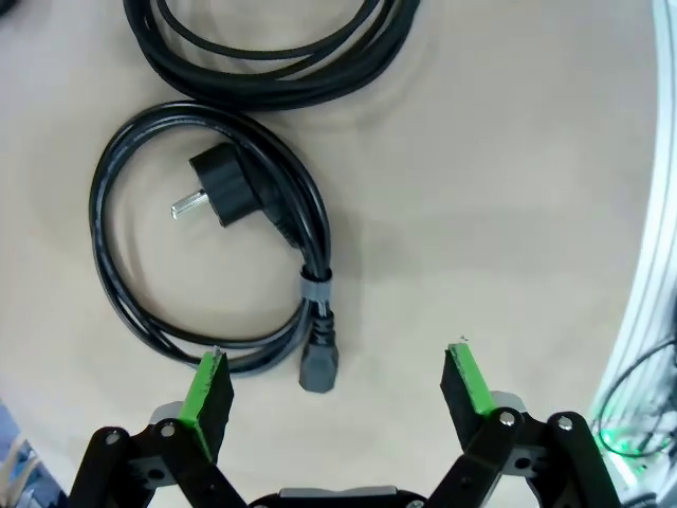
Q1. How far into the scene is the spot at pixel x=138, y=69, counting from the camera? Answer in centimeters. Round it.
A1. It's roughly 17 cm from the lens.

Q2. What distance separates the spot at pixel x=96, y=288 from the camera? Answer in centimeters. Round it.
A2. Approximately 22 cm.

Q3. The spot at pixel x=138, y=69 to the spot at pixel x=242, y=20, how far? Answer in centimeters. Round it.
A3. Close to 6 cm.

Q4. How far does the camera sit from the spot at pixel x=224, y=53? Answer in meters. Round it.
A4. 0.15 m.

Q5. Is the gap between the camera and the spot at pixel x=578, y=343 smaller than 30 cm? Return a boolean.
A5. true

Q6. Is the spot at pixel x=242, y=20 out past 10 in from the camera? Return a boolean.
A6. false

